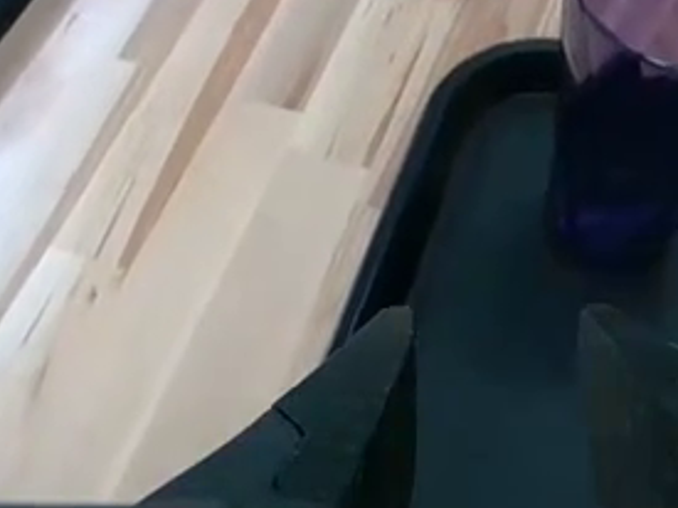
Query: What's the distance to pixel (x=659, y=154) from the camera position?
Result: Around 26.9 centimeters.
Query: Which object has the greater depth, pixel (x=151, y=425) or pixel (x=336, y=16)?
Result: Pixel (x=336, y=16) sits farther back.
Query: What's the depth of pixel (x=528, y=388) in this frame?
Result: 35.0 centimeters or so.
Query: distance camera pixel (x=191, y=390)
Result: Somewhere near 36.7 centimeters.
